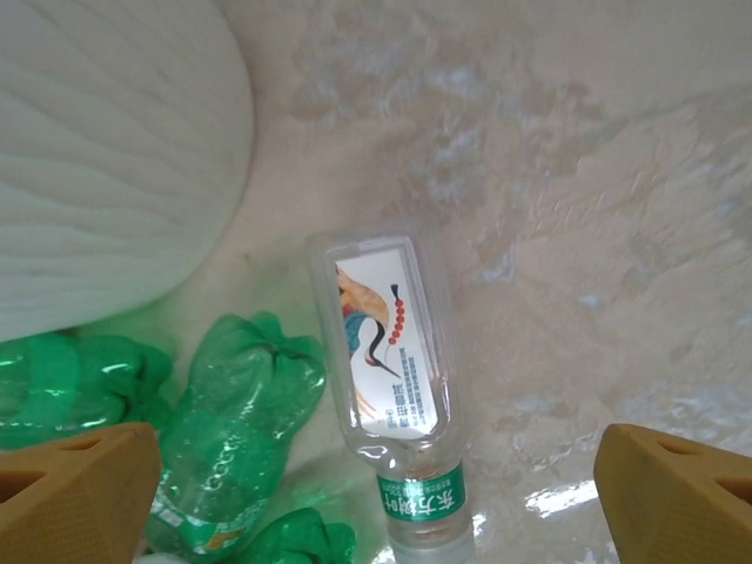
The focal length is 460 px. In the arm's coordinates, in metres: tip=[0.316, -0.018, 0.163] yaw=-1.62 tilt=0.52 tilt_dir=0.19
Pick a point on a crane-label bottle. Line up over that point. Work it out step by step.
Crane-label bottle: pixel (394, 389)
Spot straight below the gripper: (408, 374)
Gap right in the picture ≈ -0.006 m
Gap up in the picture ≈ -0.006 m
Picture right, in the arm's axes = (cos(yaw), sin(yaw)) = (cos(-1.62), sin(-1.62)) = (-0.049, -0.999)
Picture up, in the arm's axes = (-sin(yaw), cos(yaw)) = (0.999, -0.049)
Move = gap right * picture right + gap up * picture up = -0.006 * (-0.049, -0.999) + (-0.006) * (0.999, -0.049) = (-0.006, 0.006) m
Target = tip + move = (0.316, -0.018) + (-0.006, 0.006) = (0.310, -0.012) m
Distance to move = sqrt((-0.006)^2 + 0.006^2) = 0.008 m
Already lined up (within 0.02 m)? 0.008 < 0.02, so yes
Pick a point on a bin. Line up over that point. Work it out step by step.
Bin: pixel (107, 154)
Spot straight below the gripper: (408, 374)
Gap right in the picture ≈ -0.091 m
Gap up in the picture ≈ 0.075 m
Picture right, in the arm's axes = (cos(yaw), sin(yaw)) = (cos(-1.62), sin(-1.62)) = (-0.049, -0.999)
Picture up, in the arm's axes = (-sin(yaw), cos(yaw)) = (0.999, -0.049)
Move = gap right * picture right + gap up * picture up = -0.091 * (-0.049, -0.999) + 0.075 * (0.999, -0.049) = (0.079, 0.087) m
Target = tip + move = (0.316, -0.018) + (0.079, 0.087) = (0.395, 0.069) m
Distance to move = sqrt(0.079^2 + 0.087^2) = 0.118 m
Already lined up (within 0.02 m)? 0.118 >= 0.02, so no
